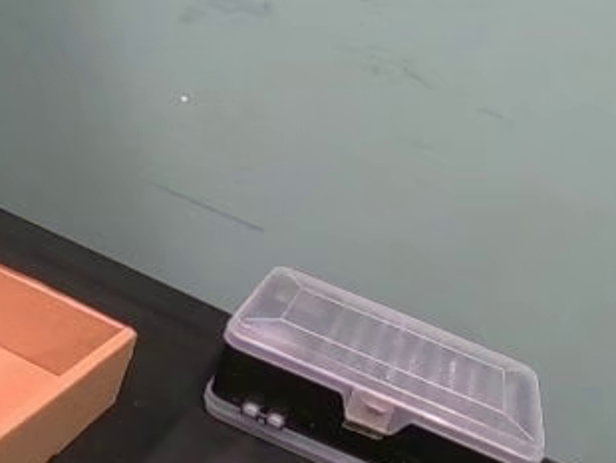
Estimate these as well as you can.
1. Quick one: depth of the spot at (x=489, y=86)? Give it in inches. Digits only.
25.8
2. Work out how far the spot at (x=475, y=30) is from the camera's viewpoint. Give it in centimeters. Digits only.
64.9
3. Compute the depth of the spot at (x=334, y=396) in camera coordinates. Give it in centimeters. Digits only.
34.9
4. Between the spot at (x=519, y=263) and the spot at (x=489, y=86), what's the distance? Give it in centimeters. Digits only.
15.1
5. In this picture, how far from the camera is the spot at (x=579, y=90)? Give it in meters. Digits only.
0.638
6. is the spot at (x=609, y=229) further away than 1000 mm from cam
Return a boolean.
False
